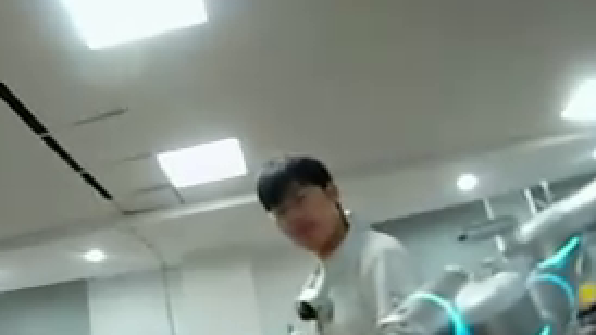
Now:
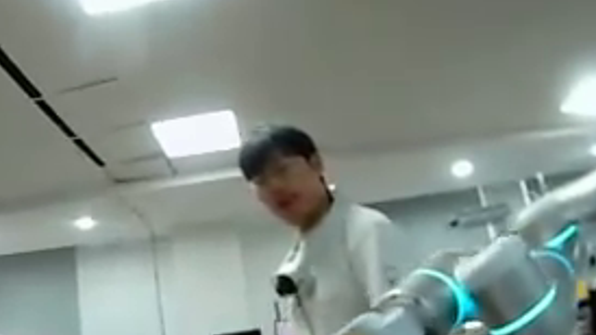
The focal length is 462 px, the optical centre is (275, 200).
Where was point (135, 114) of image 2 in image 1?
[142, 146]
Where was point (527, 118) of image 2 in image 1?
[528, 128]
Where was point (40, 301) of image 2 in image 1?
[53, 334]
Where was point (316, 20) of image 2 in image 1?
[316, 45]
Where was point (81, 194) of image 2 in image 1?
[91, 227]
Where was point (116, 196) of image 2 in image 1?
[125, 228]
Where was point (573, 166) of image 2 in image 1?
[577, 171]
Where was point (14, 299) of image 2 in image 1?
[27, 333]
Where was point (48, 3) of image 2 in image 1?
[51, 39]
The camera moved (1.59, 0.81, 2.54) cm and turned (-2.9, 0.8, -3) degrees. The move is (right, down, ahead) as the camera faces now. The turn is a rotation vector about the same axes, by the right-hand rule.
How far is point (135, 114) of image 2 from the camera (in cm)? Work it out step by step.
Match in image 1: (142, 146)
Lens distortion: too large to triangulate
Estimated depth ~ 299.2 cm
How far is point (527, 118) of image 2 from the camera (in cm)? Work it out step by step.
Match in image 1: (528, 128)
Lens distortion: too large to triangulate
Estimated depth ~ 400.5 cm
